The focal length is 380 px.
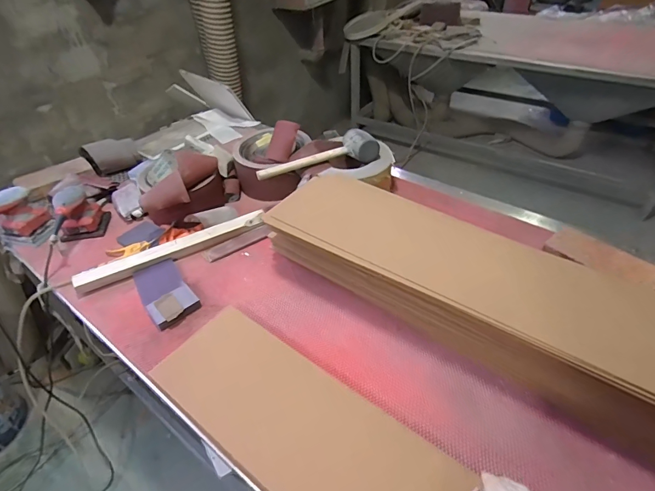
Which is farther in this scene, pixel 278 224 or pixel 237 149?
pixel 237 149

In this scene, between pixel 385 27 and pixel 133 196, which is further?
pixel 385 27

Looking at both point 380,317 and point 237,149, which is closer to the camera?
point 380,317

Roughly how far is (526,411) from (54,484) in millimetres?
1472

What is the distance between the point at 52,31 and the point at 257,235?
1164 millimetres

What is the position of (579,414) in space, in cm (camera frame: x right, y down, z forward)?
(42.1, 28.2, 63.3)

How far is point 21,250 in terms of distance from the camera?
1.049 metres

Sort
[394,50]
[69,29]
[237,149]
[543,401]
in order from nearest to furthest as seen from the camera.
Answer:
[543,401], [237,149], [69,29], [394,50]

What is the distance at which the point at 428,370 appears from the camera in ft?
2.388

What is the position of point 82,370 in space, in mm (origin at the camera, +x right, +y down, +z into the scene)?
(-1064, 542, 1647)

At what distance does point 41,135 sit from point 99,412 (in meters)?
1.105

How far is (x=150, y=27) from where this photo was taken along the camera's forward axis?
64.58 inches

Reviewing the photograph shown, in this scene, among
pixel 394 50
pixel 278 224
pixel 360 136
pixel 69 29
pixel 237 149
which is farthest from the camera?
pixel 394 50

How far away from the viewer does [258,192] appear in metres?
1.138

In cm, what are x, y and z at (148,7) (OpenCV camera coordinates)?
(-75.6, -100.7, 160.5)

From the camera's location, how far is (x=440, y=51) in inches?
86.39

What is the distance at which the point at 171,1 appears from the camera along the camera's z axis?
166.8cm

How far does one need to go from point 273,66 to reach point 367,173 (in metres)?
1.669

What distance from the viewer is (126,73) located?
163.1 cm

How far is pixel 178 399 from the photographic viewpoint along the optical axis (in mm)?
679

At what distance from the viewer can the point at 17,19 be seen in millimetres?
1293

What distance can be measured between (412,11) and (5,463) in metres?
3.047

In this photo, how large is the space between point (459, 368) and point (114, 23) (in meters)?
1.764
